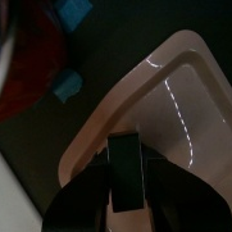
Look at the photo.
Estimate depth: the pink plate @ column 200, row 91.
16.4 centimeters
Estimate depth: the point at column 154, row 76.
16.1 centimeters
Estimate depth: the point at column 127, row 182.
10.9 centimeters
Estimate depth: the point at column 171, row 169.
10.1 centimeters
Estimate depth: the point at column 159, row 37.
16.6 centimeters
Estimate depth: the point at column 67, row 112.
17.7 centimeters
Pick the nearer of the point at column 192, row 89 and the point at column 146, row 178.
The point at column 146, row 178
